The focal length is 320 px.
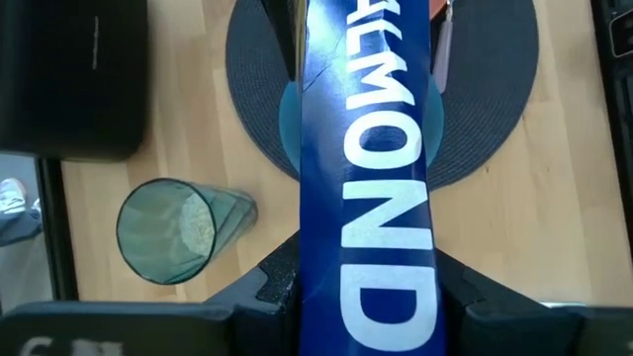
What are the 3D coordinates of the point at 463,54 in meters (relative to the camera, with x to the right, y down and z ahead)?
(0.175, -0.153, 0.386)

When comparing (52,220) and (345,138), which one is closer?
(345,138)

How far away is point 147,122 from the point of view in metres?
0.433

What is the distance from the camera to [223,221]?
27.9 centimetres

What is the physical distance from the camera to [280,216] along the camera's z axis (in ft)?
1.352

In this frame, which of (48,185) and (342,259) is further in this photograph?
(48,185)

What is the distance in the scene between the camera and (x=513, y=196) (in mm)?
382

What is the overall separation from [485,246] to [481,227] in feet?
0.076

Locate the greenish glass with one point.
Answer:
[166,230]

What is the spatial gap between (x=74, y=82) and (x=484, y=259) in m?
0.489

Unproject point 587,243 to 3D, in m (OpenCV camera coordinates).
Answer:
(0.317, 0.074, 0.373)

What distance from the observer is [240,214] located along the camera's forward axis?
338 millimetres

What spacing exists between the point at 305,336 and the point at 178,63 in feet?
1.486

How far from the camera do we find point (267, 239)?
414 mm

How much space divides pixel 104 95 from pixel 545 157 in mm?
514

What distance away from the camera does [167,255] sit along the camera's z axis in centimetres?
30.7

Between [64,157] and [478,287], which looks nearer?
[478,287]

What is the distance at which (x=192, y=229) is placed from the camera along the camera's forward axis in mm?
342
